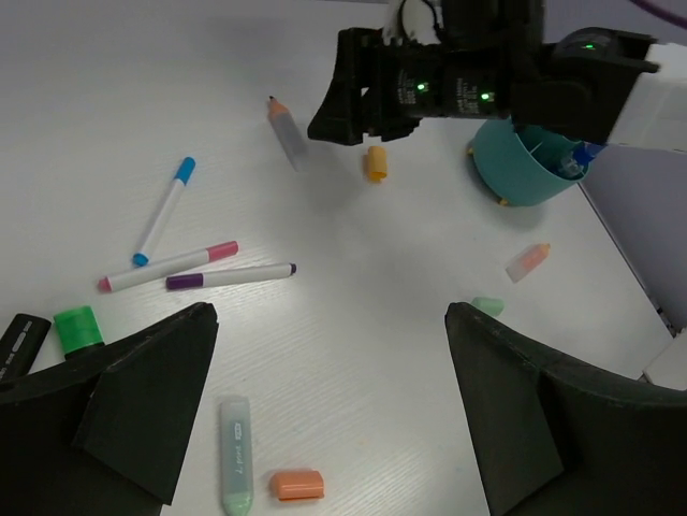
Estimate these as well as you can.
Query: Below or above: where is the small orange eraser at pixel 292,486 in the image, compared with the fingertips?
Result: Below.
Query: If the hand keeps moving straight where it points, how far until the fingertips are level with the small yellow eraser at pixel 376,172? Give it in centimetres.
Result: About 32.7 cm.
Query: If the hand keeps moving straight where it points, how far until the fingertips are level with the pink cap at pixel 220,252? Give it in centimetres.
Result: About 17.6 cm.
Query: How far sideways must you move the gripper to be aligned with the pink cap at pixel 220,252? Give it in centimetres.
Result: 11.2 cm to the left.
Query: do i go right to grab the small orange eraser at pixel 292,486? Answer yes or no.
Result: No.
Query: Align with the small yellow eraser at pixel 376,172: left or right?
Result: Right.
